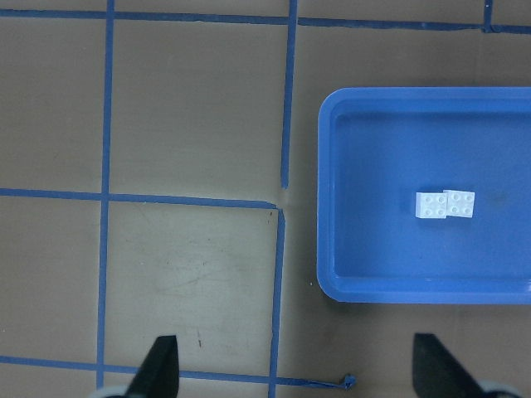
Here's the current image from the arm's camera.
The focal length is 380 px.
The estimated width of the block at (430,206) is 4 centimeters.
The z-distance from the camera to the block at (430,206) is 48 centimeters.
